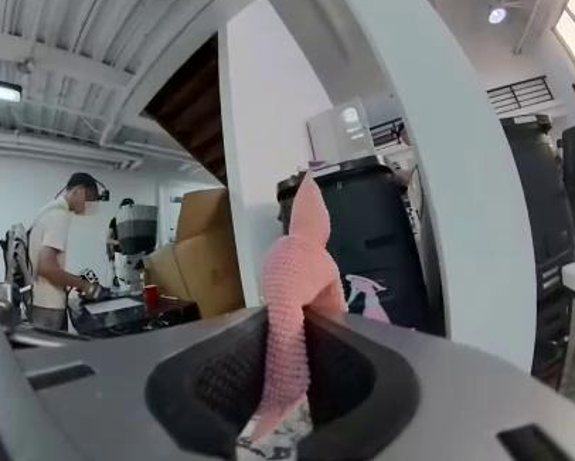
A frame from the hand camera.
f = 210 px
camera-to-pixel (400, 220) distance - 75.1 cm
estimated depth of pixel (257, 98) - 123.2 cm
pixel (302, 77) camera depth - 211.8 cm
camera range to pixel (343, 36) - 266.1 cm
